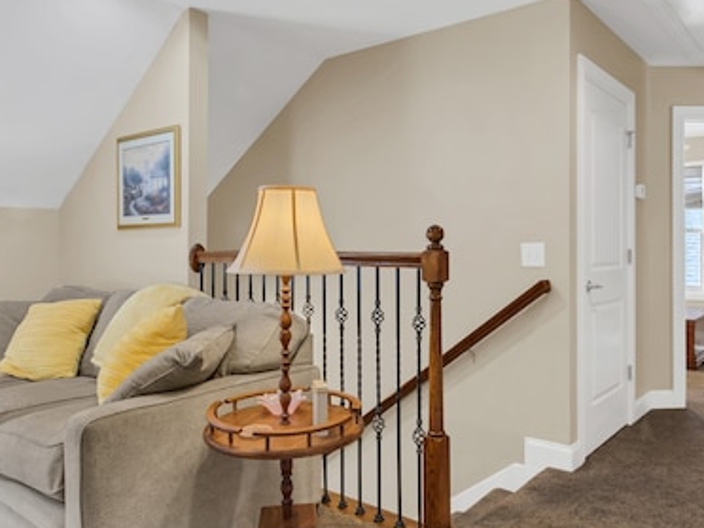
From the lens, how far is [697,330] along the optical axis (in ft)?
18.2

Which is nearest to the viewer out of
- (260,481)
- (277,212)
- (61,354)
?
(277,212)

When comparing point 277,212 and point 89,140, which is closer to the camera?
point 277,212

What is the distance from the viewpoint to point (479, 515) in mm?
2545

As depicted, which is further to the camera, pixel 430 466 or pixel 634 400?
pixel 634 400

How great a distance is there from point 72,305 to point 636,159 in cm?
341

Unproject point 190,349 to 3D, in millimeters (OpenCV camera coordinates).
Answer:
(-527, 276, 2087)

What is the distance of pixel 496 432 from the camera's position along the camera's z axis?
3351 millimetres

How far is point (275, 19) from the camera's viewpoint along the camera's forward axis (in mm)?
3514

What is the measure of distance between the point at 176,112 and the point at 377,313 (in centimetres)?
174

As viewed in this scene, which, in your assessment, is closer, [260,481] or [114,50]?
[260,481]

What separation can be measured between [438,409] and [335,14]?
7.20ft

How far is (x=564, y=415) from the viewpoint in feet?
10.0

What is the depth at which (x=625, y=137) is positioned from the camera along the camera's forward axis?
3.72 meters

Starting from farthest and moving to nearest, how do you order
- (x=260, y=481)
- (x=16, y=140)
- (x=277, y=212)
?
(x=16, y=140) → (x=260, y=481) → (x=277, y=212)

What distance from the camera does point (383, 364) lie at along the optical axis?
395 centimetres

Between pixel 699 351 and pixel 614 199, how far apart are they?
290 centimetres

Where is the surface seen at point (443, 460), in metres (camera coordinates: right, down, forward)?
(0.33, 0.71, 2.31)

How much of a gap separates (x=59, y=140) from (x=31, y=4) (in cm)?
94

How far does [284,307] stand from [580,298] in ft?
5.61

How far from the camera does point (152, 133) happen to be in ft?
11.6

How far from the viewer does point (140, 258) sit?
3.65 metres

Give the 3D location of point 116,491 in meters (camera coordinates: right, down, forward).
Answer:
(-0.68, 0.65, 1.87)
